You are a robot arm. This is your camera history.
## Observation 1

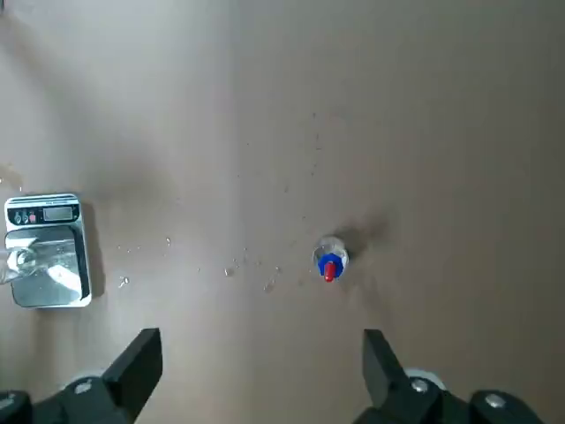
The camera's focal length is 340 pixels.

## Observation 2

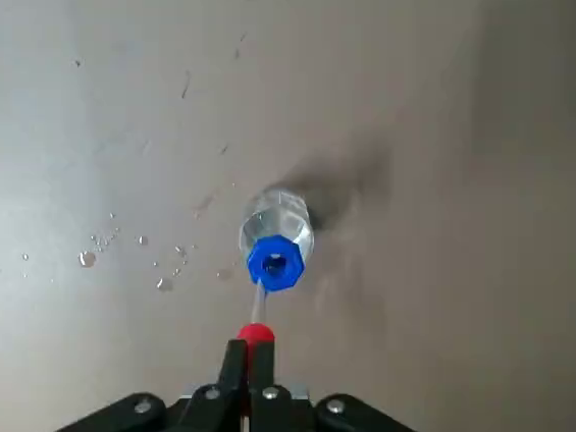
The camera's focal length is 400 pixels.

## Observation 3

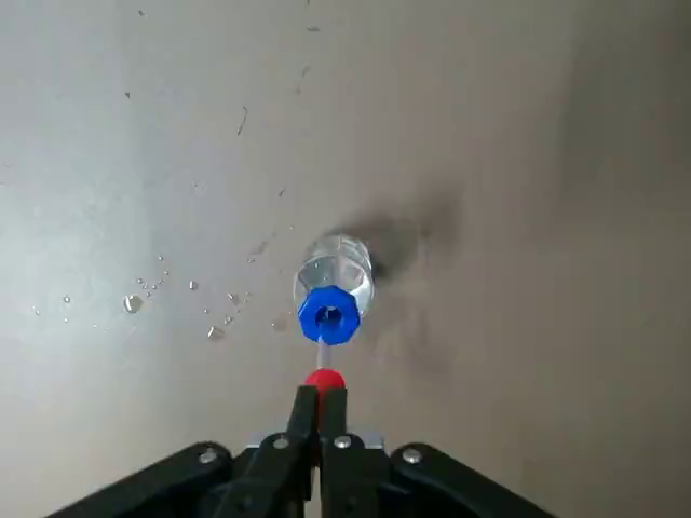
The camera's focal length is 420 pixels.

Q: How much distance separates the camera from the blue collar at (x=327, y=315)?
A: 249 mm
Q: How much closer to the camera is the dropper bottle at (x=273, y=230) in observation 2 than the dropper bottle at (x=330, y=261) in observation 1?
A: 212 mm
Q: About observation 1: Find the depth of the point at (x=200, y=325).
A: 621 mm
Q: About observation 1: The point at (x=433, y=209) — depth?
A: 560 mm
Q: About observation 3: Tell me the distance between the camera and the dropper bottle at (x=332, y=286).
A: 245 mm
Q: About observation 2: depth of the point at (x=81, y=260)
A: 354 mm
